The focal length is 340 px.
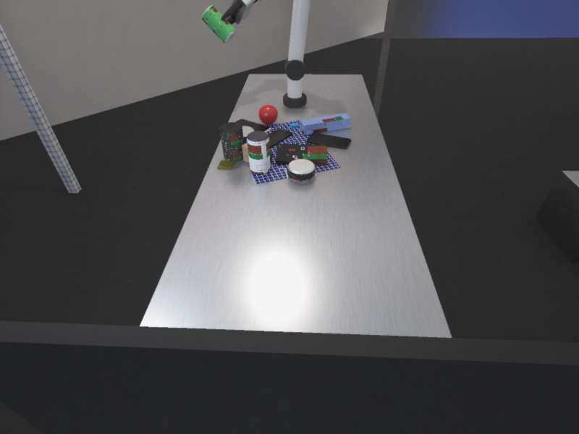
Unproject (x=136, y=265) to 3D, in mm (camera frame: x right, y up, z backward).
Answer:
(-743, -237, -1666)

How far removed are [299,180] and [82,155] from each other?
2.141 m

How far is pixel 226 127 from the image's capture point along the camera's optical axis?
1.104m

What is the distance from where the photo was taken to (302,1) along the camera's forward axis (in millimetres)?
1261

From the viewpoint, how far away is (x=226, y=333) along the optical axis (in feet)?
0.981

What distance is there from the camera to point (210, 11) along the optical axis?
1.272m

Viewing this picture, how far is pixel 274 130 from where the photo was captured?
132.9 cm

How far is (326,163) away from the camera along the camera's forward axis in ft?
3.687

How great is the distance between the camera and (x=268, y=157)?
1070 mm

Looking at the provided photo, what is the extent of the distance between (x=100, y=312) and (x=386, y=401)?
4.797ft

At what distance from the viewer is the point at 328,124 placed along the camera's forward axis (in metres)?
1.301

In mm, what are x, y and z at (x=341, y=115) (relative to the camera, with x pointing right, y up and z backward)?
(201, 395, -1333)

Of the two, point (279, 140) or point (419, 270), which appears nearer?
point (419, 270)

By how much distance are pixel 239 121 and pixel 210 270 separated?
30.54 inches

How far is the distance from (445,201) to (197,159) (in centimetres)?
165.8

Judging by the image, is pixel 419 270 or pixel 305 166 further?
pixel 305 166

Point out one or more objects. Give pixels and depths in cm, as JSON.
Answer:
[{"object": "box", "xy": [324, 124], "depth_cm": 129.3}, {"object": "can", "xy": [231, 141], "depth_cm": 110.3}]

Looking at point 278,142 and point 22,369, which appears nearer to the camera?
point 22,369
